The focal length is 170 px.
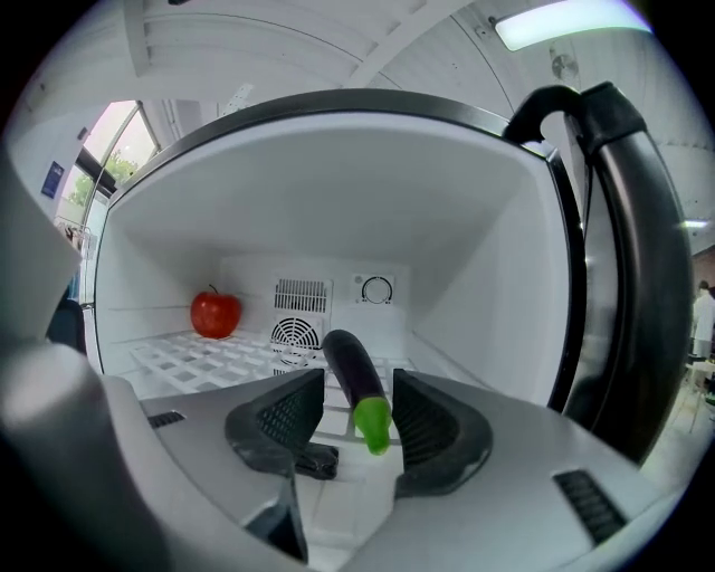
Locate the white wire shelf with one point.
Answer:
(189, 359)

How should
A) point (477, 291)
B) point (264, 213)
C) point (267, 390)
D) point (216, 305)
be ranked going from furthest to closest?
point (216, 305) > point (264, 213) > point (477, 291) > point (267, 390)

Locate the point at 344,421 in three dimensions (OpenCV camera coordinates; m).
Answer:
(-0.010, 0.099, 0.103)

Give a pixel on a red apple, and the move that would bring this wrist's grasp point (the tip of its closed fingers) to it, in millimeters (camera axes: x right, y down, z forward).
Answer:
(216, 313), offset (-205, -11, 100)

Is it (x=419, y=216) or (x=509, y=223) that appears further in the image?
(x=419, y=216)

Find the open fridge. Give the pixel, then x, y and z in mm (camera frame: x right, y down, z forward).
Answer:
(492, 279), at (74, -3, 80)

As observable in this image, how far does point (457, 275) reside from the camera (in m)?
0.117

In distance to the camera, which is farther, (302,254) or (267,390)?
(302,254)

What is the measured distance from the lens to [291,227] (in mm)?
145

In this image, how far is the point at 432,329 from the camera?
0.513 feet

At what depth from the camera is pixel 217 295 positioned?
21.7cm

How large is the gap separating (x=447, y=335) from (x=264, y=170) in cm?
16.7

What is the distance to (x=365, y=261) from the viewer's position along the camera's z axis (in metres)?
0.252

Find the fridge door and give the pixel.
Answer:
[632,279]

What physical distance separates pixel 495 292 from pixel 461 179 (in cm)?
6.1

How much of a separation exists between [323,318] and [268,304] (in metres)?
0.099

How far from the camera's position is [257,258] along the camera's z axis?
265 mm

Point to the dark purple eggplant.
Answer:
[349, 365]

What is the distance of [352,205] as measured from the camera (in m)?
0.101

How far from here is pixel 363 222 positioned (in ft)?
0.408

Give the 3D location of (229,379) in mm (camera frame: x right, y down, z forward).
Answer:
(-120, 87, 122)

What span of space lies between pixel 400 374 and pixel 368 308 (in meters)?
0.165
